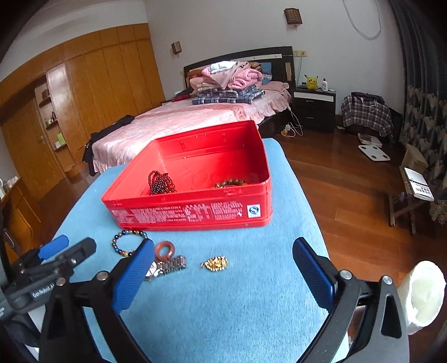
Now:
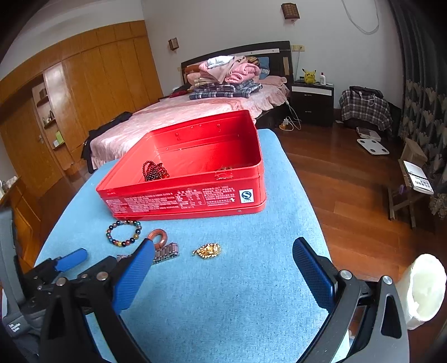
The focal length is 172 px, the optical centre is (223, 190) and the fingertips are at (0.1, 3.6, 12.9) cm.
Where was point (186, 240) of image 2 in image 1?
[194, 253]
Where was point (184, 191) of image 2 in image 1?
[192, 205]
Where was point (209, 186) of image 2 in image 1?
[217, 201]
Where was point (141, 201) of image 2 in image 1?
[148, 213]
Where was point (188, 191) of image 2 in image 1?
[196, 205]
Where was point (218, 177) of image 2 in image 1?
[226, 193]
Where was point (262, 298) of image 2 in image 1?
[268, 309]
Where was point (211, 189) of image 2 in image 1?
[219, 204]
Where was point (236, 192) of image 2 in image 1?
[244, 207]
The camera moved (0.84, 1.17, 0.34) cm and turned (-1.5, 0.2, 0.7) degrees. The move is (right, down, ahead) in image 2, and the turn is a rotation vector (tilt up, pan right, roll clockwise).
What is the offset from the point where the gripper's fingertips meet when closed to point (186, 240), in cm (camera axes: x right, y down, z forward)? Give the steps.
In image 1: (194, 253)
Lens distortion: small
Corrected for the turn = (194, 253) rotated by (1.5, -0.2, -0.7) degrees = (194, 248)
Parallax in x = 194 - 186 = 8 px, too small to triangulate
Depth by eye ≈ 19.6 cm
Right of the camera ≈ -4.4 cm
Down from the camera ≈ 6.0 cm
Offset = (right, down, depth) - fingertips = (-4.4, 6.0, 19.6) - (0.1, 3.6, 12.9) = (-4.5, 2.4, 6.7) cm
If I closed now, would that point be between the fingertips? no
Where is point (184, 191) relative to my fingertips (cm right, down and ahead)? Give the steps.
In image 1: (192, 205)
Lens distortion: small
Corrected for the turn = (192, 205) rotated by (1.5, -0.2, -0.7) degrees = (192, 201)
Parallax in y = 201 - 191 = 10 px
Pixels from centre = 201 - 190 = 11 px
Depth = (focal length · move down - pixels from centre · move ahead) / parallax = (172 · 1.17 - 11 · 0.34) / 10 = (201.24 - 3.74) / 10 = 197.5 / 10 = 19.8 cm
Right of the camera = (x - centre x) · depth / focal length = (184 - 223) · 19.8 / 172 = -4.5 cm
Down from the camera = (y - centre y) · depth / focal length = (191 - 190) · 19.8 / 172 = 0.1 cm
Offset = (right, down, depth) - fingertips = (-4.5, 0.1, 19.8) - (0.1, 3.6, 12.9) = (-4.6, -3.5, 6.9) cm
If I closed now, would that point be between the fingertips? no
